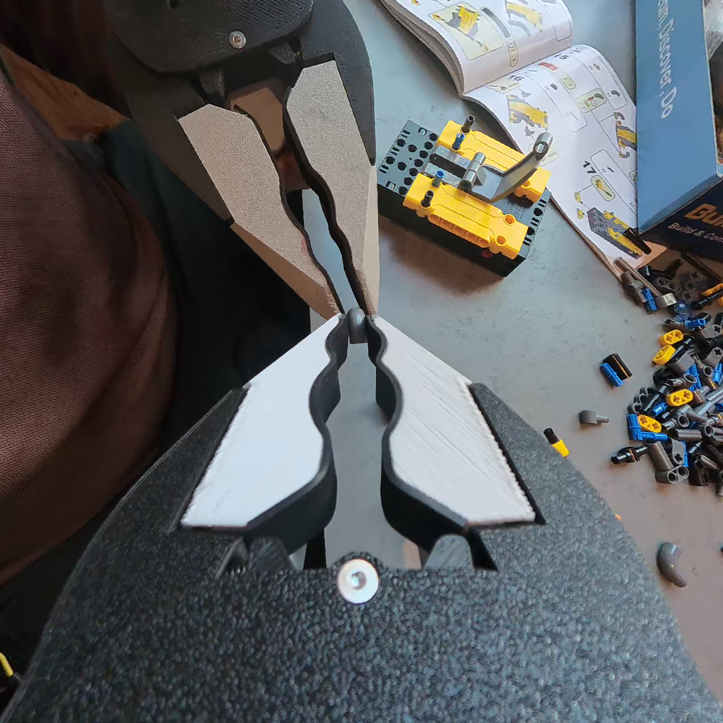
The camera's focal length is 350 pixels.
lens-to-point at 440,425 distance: 8.5 cm
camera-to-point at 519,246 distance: 20.3 cm
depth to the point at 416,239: 23.3 cm
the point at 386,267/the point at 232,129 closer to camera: the point at 232,129
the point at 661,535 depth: 20.4 cm
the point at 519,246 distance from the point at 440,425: 16.1 cm
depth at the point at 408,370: 10.3 cm
